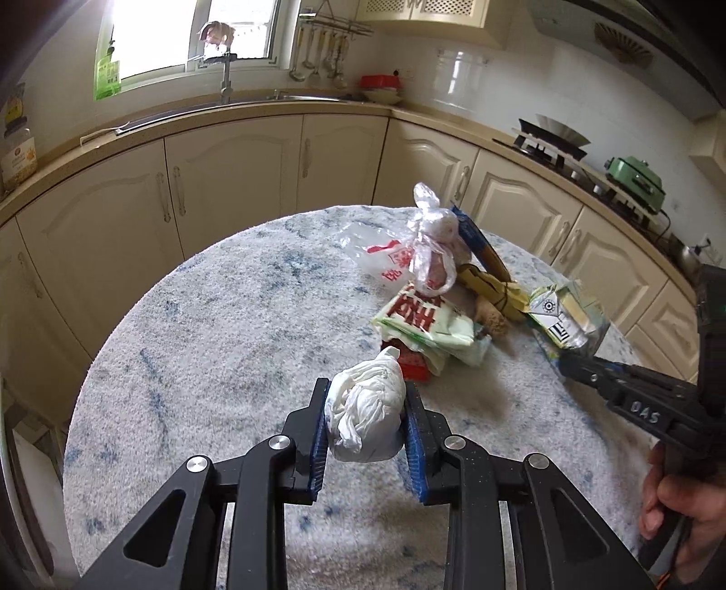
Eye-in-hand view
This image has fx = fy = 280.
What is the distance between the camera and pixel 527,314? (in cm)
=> 22.7
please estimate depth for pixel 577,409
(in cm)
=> 18.0
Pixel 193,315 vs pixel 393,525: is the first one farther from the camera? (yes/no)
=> Yes
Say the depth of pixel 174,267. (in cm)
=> 68.8
